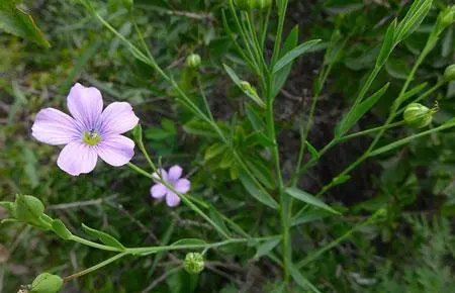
What's the minimum gripper opening that fits around the flower petal at pixel (x=55, y=127)? 0.8 centimetres wide.
Not the length, the width: how wide is the green leaf at pixel (x=286, y=69)? It's about 0.3 centimetres across.
Q: distance between the twig at pixel (x=81, y=203) and the flower petal at pixel (x=55, y=127)? The distance is about 8.6 centimetres.
Jaw opening for the purple flower at pixel (x=87, y=130)? Around 2.5 centimetres across.
I'm trying to figure out if the seed capsule at pixel (x=419, y=115) or the twig at pixel (x=81, y=203) is closer to the camera. Which? That would be the seed capsule.
length the green leaf at pixel (x=286, y=69) please Roughly 1.9 centimetres at its longest.
